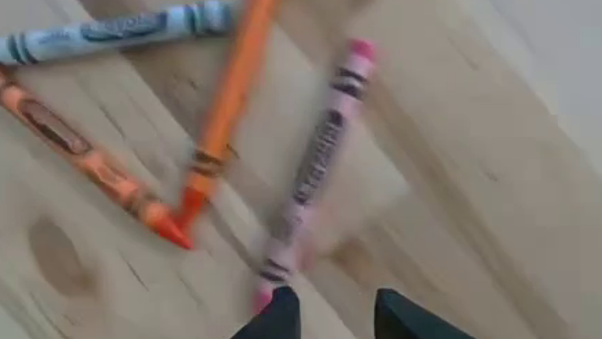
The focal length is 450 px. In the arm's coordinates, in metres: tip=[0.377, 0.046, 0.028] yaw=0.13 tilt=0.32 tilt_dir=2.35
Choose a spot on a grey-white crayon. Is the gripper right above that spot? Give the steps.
Grey-white crayon: at (202, 18)
Spot straight below the gripper: (355, 278)
Gap right in the image ≈ -0.046 m
Gap up in the image ≈ 0.079 m
Image right, in the arm's axes = (cos(yaw), sin(yaw)) = (cos(0.13), sin(0.13)) = (0.992, 0.130)
Image up, in the arm's axes = (-sin(yaw), cos(yaw)) = (-0.130, 0.992)
Move = gap right × image right + gap up × image up = -0.046 × (0.992, 0.130) + 0.079 × (-0.130, 0.992) = (-0.056, 0.072) m
Goal = tip + move = (0.377, 0.046) + (-0.056, 0.072) = (0.321, 0.118) m
Length of the move = √((-0.056)² + 0.072²) = 0.091 m
Lined up (within 0.02 m)? 0.091 ≥ 0.02, so no
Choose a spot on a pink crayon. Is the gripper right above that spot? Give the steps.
Pink crayon: at (350, 80)
Spot straight below the gripper: (355, 278)
Gap right in the image ≈ -0.002 m
Gap up in the image ≈ 0.061 m
Image right, in the arm's axes = (cos(yaw), sin(yaw)) = (cos(0.13), sin(0.13)) = (0.992, 0.130)
Image up, in the arm's axes = (-sin(yaw), cos(yaw)) = (-0.130, 0.992)
Move = gap right × image right + gap up × image up = -0.002 × (0.992, 0.130) + 0.061 × (-0.130, 0.992) = (-0.010, 0.060) m
Goal = tip + move = (0.377, 0.046) + (-0.010, 0.060) = (0.367, 0.106) m
Length of the move = √((-0.010)² + 0.060²) = 0.061 m
Lined up (within 0.02 m)? 0.061 ≥ 0.02, so no
